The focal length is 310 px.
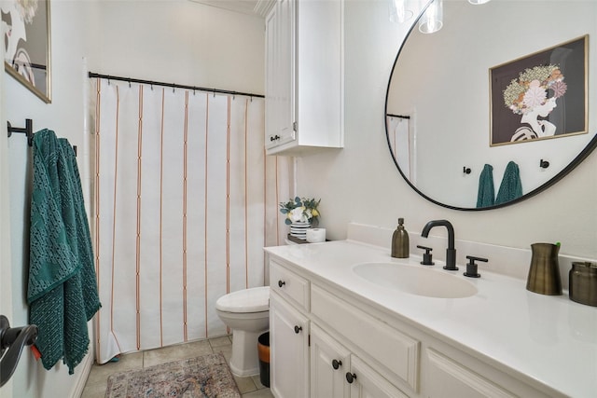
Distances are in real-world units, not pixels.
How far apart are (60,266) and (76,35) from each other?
1410mm

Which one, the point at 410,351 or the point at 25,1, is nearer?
the point at 410,351

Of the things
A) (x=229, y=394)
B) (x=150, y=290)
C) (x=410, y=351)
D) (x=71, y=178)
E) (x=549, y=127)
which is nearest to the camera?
(x=410, y=351)

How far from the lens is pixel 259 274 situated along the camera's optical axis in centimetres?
270

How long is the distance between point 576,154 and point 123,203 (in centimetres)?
249

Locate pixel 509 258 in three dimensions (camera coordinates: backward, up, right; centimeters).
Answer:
(-106, -20, 72)

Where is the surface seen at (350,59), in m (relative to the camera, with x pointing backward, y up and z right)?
(-1.86, 0.84, 0.31)

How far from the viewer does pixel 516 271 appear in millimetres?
1041

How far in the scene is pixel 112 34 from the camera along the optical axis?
2441 mm

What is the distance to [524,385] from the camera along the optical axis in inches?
21.3

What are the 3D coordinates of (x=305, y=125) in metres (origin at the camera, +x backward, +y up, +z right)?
(-1.84, 0.44, 0.04)

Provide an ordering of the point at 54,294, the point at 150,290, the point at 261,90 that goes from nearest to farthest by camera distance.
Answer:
the point at 54,294 < the point at 150,290 < the point at 261,90

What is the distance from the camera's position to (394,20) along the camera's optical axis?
1446 mm

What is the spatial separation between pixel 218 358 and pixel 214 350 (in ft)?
0.43

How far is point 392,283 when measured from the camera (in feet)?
4.25

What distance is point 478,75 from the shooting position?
46.1 inches

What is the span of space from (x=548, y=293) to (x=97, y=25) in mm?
3122

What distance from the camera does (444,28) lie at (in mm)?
1301

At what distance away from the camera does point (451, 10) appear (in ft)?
4.16

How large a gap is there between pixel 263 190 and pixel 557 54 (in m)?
2.08

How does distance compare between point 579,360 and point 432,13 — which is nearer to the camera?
point 579,360

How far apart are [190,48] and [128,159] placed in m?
1.14

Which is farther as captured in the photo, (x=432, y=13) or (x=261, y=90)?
(x=261, y=90)
